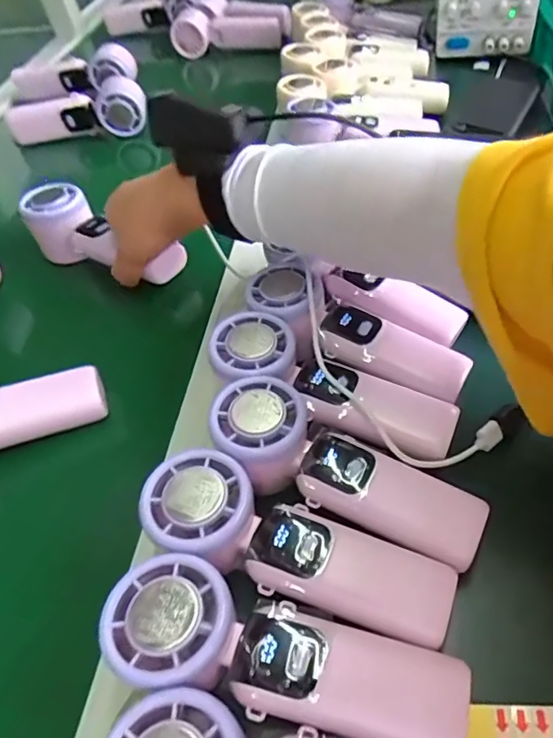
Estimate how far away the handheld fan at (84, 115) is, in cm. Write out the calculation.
Endpoints: (4, 116), (146, 105)
Actual size ~ 18.1 cm
Size in pixels = sqrt((146 - 4)**2 + (116 - 105)**2) = 142 px
Focal length ~ 520 px
Depth = focal length * actual size / size in pixels = 520 * 18.1 / 142 = 66.3 cm
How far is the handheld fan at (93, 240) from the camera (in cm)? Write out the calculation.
Endpoints: (19, 198), (170, 281)
Actual size ~ 15.7 cm
Size in pixels = sqrt((170 - 19)**2 + (281 - 198)**2) = 172 px
Depth = focal length * actual size / size in pixels = 520 * 15.7 / 172 = 47.5 cm
